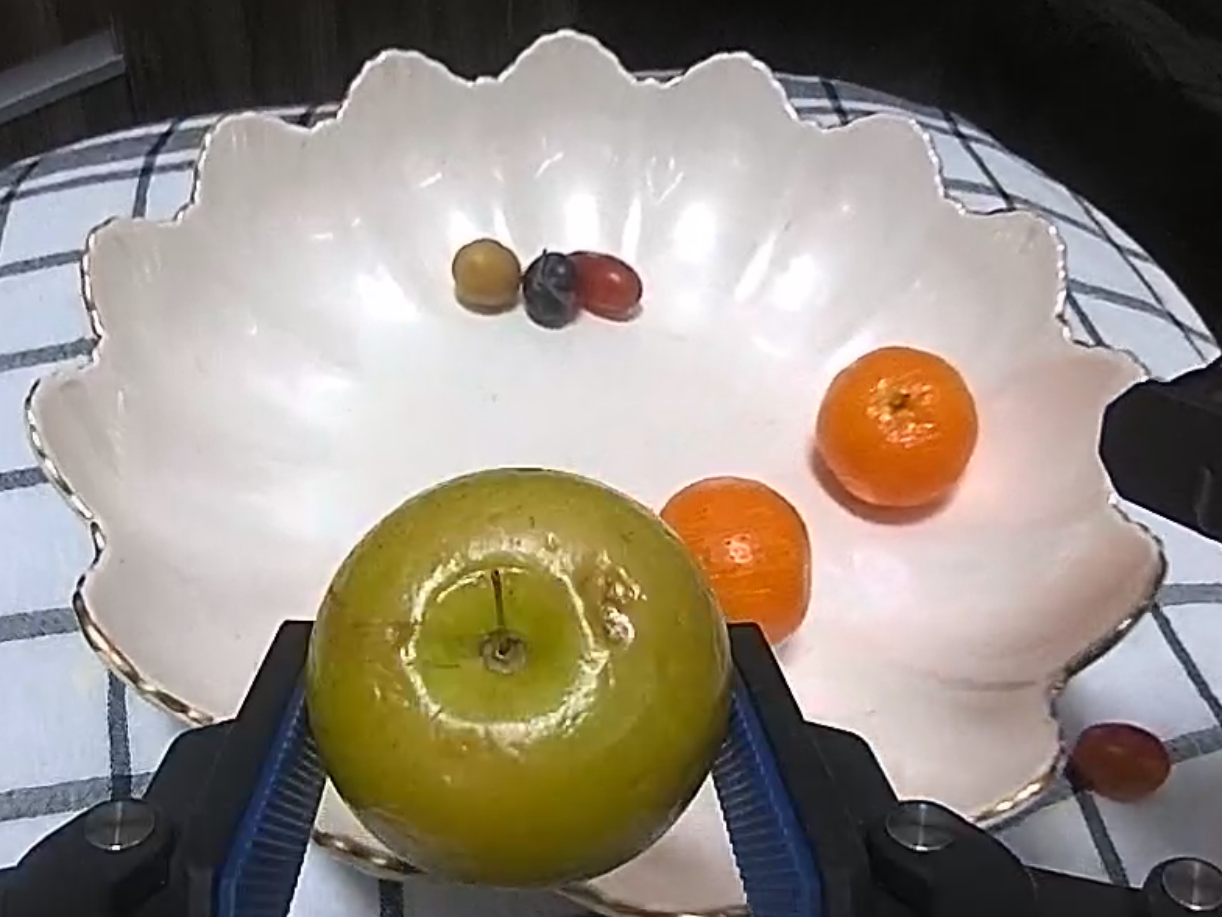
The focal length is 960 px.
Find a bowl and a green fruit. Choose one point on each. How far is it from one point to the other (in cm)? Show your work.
Bowl: at (290, 371), depth ≈ 28.3 cm
Green fruit: at (515, 680), depth ≈ 8.8 cm
Gap in the image plane ≈ 7.6 cm
Depth gap = 28.3 - 8.8 = 19.5 cm
Straight-line distance = √(gap in the image plane² + depth gap²) = √(7.6² + 19.5²) = 20.9 cm
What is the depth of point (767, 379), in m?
0.301
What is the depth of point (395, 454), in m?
0.278
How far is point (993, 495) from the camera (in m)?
0.248
